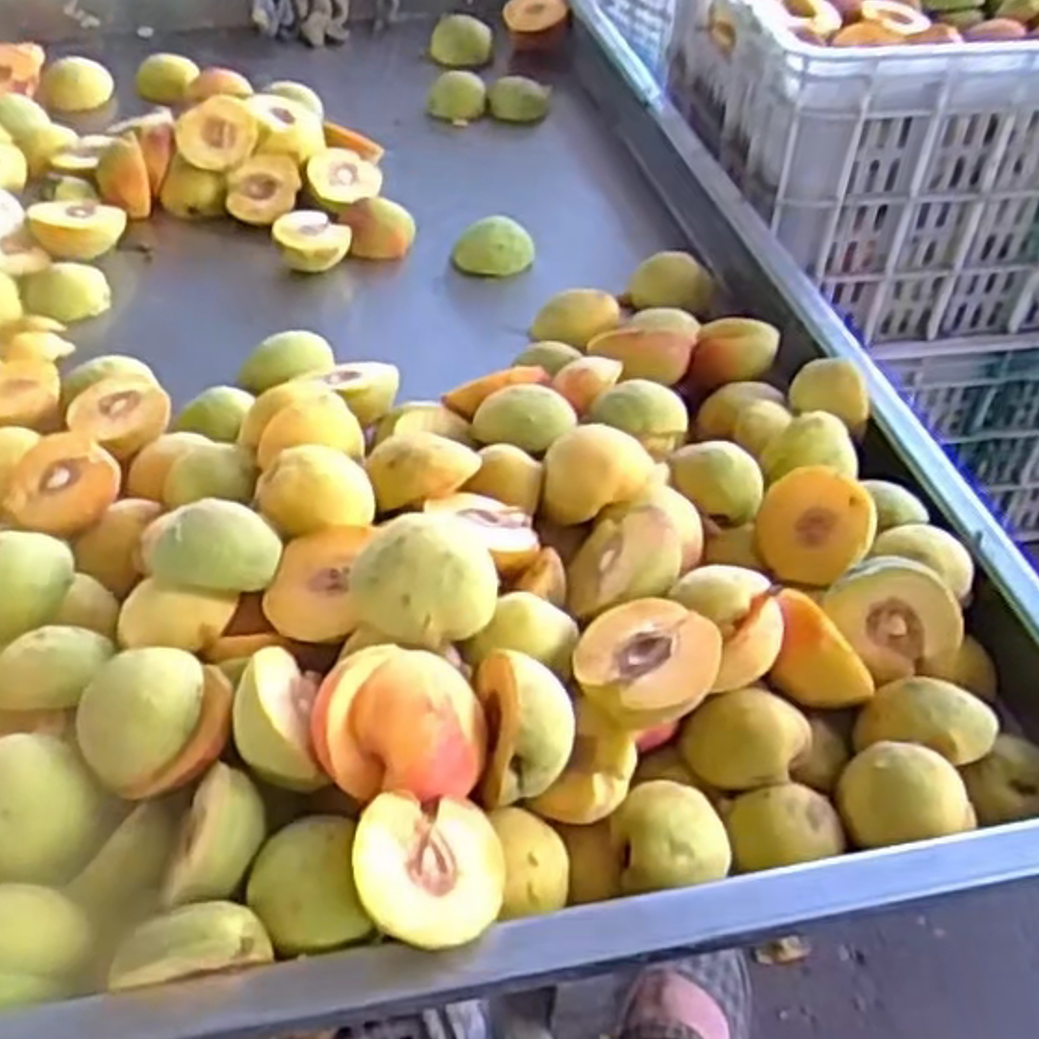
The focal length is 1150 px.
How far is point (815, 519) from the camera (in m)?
0.60
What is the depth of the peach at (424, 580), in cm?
51.7
